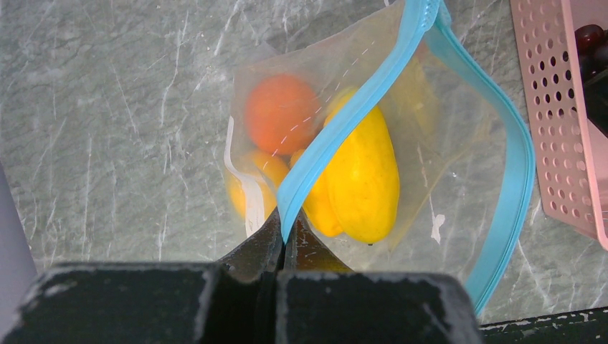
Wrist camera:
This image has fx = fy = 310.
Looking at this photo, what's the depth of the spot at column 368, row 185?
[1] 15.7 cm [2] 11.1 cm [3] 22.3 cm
3
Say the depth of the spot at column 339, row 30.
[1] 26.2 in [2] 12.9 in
2
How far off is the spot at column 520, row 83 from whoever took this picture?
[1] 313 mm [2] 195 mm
1
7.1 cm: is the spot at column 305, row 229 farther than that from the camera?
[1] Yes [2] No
1
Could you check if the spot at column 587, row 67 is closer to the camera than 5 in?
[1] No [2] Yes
1
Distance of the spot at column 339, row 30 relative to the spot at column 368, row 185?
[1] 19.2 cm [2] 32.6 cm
1
